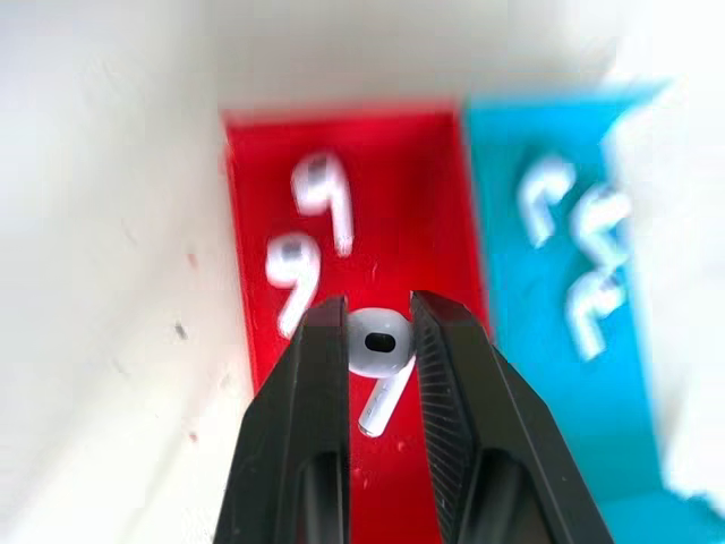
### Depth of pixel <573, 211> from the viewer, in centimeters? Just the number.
18.2

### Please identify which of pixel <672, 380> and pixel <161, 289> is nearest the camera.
pixel <161, 289>

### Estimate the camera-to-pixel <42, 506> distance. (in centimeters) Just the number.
14.5

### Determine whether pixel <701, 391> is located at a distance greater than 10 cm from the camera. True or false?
true

